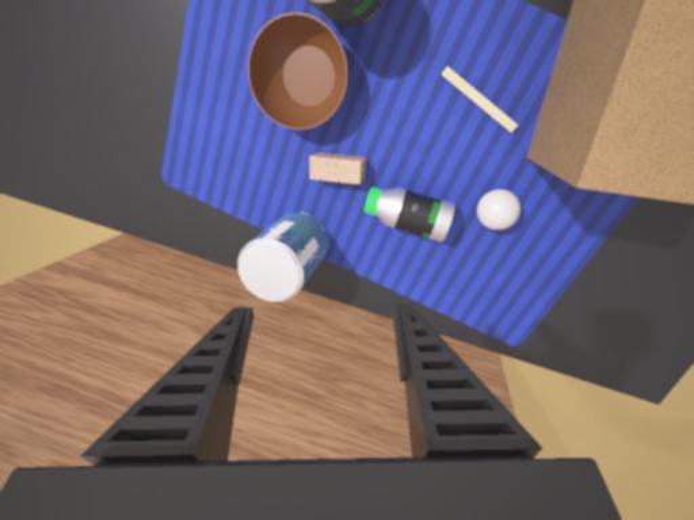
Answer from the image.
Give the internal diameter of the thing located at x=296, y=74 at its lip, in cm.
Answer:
10.1
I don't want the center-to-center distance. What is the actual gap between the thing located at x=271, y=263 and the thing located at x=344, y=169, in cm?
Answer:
5.0
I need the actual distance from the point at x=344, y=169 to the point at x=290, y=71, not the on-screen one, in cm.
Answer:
12.4
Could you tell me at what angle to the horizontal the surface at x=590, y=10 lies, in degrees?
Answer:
90
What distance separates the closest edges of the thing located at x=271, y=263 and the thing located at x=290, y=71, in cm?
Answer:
10.2
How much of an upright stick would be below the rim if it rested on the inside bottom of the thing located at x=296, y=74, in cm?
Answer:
4.0
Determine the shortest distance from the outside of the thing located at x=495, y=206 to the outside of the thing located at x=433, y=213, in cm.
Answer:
2.5
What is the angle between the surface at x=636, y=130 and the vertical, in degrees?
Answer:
90
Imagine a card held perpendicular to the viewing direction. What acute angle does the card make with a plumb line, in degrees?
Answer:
64
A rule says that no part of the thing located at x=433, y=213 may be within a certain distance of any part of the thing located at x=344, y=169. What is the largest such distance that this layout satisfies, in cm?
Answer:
1.3
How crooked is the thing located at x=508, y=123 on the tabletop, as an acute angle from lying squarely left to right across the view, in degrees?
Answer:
36
